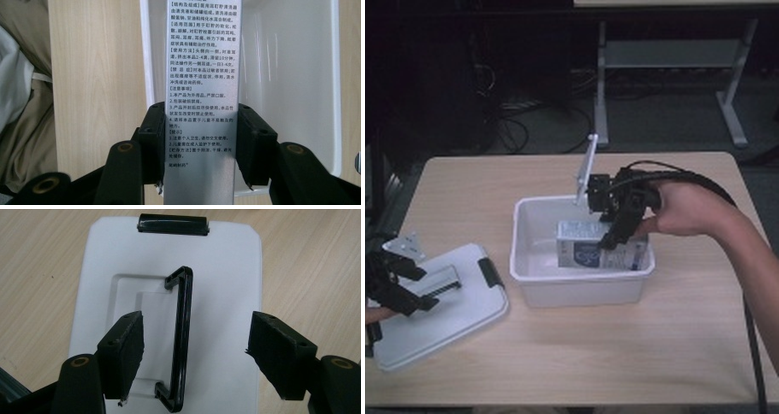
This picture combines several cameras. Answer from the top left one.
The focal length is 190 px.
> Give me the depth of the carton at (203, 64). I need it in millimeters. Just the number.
88
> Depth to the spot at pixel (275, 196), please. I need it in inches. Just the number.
2.7
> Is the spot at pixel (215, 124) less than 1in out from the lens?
no
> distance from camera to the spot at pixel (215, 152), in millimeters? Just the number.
90
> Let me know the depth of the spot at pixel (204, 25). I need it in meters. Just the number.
0.087
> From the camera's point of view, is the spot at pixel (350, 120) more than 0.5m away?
no
